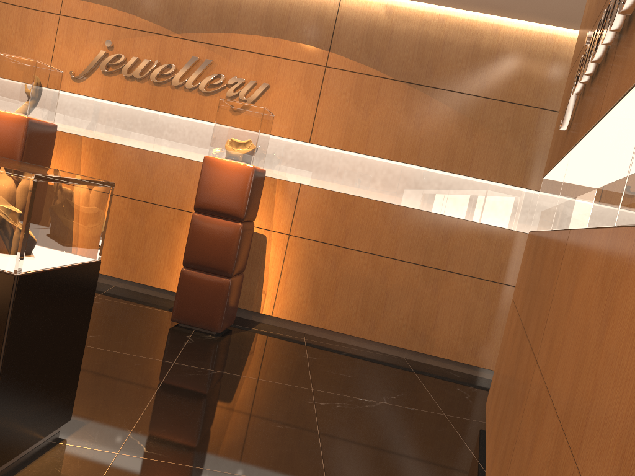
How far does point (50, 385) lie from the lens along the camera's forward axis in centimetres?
240

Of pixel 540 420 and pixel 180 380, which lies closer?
pixel 540 420

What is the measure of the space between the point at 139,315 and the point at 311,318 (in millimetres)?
1620

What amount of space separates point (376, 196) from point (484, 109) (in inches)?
50.7

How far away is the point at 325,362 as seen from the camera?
467cm

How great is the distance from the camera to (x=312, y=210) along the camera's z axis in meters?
5.38

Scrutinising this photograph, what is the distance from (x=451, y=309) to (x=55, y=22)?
4.90 m

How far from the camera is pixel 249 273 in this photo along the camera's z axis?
5.49 metres

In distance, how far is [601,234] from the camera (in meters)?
1.46

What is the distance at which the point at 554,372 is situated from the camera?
1662 mm

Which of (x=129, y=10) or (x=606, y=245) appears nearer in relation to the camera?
(x=606, y=245)

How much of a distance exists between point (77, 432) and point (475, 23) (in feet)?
15.2

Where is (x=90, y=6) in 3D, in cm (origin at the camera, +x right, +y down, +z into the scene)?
(-229, -234, 555)

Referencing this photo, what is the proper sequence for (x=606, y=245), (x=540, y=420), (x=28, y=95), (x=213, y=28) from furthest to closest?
(x=213, y=28), (x=28, y=95), (x=540, y=420), (x=606, y=245)

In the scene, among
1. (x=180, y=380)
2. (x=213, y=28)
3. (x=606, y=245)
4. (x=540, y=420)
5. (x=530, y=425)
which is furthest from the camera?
(x=213, y=28)

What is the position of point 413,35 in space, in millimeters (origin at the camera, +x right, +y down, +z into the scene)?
(903, -1914, 5183)

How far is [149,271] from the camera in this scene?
5610mm

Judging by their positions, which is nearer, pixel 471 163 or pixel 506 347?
pixel 506 347

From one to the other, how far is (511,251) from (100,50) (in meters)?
4.49

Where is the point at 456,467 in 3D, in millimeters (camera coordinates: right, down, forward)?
(808, 1336, 3206)

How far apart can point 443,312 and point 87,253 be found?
3.65m

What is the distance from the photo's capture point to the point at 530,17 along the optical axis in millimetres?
4869

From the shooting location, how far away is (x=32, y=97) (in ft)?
16.0
